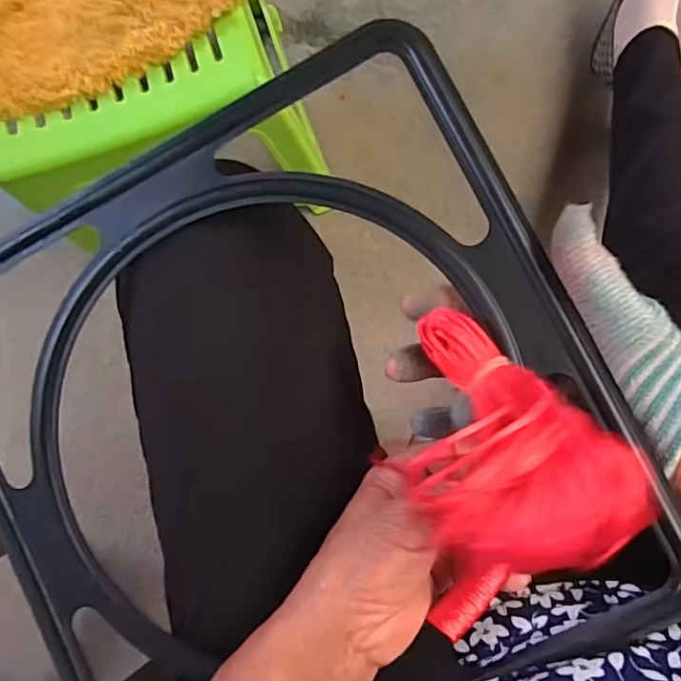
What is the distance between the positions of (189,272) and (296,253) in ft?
0.227

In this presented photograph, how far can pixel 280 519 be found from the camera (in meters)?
0.319

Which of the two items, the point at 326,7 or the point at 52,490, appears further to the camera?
the point at 326,7

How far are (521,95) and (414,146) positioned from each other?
0.569 ft

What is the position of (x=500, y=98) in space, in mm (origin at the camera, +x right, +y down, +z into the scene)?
(237, -347, 828)

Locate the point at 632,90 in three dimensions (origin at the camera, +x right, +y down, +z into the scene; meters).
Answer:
(0.337, -0.284, 0.640)

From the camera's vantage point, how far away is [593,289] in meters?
0.253

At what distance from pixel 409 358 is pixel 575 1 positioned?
75.6 centimetres

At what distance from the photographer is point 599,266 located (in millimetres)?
251

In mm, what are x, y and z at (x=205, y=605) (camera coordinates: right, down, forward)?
(-69, 139, 298)

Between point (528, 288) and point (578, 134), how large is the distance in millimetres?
611

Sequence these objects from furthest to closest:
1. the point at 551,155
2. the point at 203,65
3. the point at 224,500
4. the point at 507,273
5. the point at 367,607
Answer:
the point at 551,155 → the point at 203,65 → the point at 224,500 → the point at 507,273 → the point at 367,607

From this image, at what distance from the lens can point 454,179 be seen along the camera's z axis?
0.804m

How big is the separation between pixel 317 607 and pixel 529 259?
0.631 feet

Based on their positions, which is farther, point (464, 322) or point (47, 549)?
point (47, 549)

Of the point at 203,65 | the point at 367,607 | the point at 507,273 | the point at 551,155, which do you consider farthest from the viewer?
the point at 551,155

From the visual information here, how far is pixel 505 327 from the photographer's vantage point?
27.8 centimetres

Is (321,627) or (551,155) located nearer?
(321,627)

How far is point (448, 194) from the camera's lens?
0.804 metres

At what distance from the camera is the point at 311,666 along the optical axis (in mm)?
247

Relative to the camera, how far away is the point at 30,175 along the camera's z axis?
59.1 centimetres

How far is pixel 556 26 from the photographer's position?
0.802 metres

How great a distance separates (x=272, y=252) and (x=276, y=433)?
0.108m
